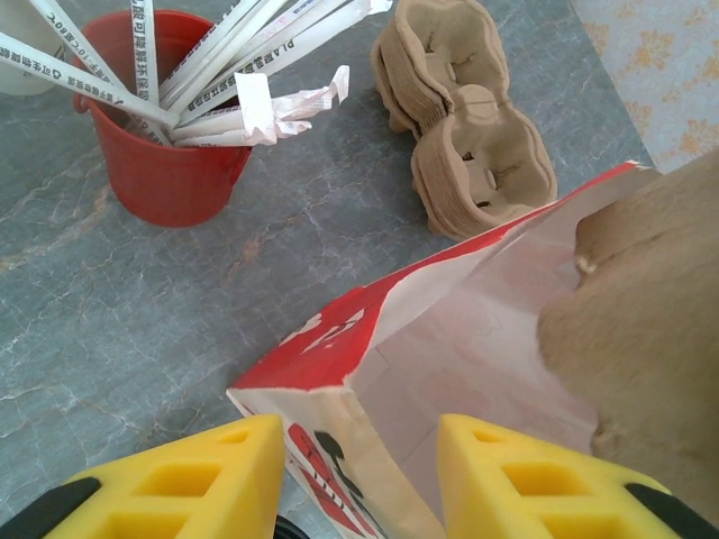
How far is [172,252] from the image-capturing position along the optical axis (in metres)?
0.330

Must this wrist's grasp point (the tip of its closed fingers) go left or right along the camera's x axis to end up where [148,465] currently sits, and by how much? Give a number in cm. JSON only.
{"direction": "left", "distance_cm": 3.3}

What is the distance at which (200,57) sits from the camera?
10.46 inches

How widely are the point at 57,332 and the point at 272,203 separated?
0.180 metres

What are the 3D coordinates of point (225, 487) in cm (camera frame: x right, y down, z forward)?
(-1.8, 3.1, 6.2)

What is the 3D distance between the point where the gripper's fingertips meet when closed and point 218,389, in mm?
248

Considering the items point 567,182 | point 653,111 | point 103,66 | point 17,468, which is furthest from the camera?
point 653,111

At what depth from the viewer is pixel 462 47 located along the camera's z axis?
40.6 cm

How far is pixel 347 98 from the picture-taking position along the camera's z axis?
43.2 centimetres

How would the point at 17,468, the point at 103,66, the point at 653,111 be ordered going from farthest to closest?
the point at 653,111 > the point at 17,468 > the point at 103,66

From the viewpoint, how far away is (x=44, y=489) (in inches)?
10.41

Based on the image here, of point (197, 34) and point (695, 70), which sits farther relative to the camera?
point (695, 70)

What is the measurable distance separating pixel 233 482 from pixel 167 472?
14 mm

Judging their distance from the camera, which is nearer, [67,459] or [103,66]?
[103,66]

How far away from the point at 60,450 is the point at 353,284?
23.3cm

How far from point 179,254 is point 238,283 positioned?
0.049 metres

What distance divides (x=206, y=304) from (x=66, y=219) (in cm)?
11.3

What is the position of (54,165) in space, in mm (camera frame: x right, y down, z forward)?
(-217, -76, 317)

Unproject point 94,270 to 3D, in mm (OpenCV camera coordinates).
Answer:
(-182, 0, 308)

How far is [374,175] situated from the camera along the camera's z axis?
41.8 cm

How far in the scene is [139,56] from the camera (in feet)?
0.836

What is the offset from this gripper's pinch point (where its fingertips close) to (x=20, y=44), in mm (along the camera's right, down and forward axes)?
(-144, -132, 95)

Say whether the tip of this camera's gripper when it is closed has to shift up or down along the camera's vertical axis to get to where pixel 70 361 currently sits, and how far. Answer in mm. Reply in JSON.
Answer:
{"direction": "down", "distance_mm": 25}

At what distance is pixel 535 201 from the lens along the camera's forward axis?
37.5cm

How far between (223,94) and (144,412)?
0.701 feet

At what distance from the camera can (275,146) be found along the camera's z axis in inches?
15.26

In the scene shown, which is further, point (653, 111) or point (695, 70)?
point (653, 111)
